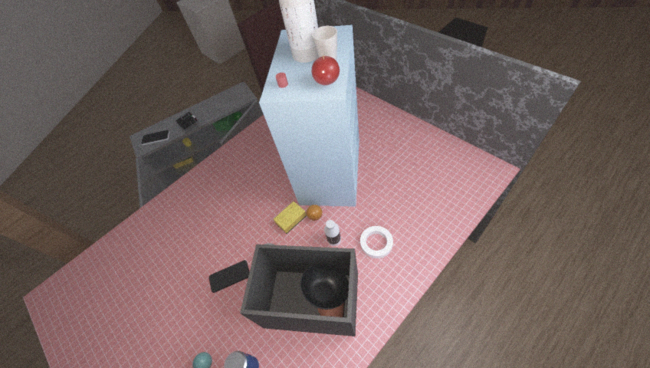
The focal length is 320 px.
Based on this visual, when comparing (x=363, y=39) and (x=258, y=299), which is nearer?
(x=258, y=299)

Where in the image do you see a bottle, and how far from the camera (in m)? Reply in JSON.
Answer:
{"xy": [333, 233], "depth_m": 1.086}

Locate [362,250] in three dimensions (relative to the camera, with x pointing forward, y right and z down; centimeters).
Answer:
(113.1, 13.6, 23.7)

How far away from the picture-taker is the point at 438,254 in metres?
1.096

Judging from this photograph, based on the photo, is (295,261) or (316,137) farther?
(295,261)

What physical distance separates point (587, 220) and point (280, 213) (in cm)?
177.4

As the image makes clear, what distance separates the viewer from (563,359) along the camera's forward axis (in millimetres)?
1465

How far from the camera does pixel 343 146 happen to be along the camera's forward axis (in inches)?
37.47

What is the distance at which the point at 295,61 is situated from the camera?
919 millimetres

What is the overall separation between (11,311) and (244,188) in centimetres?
186.8

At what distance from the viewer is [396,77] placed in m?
1.387

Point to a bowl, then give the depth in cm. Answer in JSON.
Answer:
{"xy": [324, 286], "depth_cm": 98.4}

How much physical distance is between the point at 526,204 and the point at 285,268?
1.590 metres

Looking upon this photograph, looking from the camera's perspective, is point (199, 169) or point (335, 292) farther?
point (199, 169)

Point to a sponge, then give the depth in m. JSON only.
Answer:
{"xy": [290, 217], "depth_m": 1.212}

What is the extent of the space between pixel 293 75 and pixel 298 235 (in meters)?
0.595

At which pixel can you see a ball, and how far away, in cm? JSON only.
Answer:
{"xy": [202, 360], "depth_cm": 95.4}

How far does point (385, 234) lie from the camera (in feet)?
3.725

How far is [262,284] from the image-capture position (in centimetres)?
99.1

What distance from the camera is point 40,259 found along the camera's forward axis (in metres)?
2.148

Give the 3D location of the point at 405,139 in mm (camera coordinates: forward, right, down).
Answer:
(1401, 358, -199)
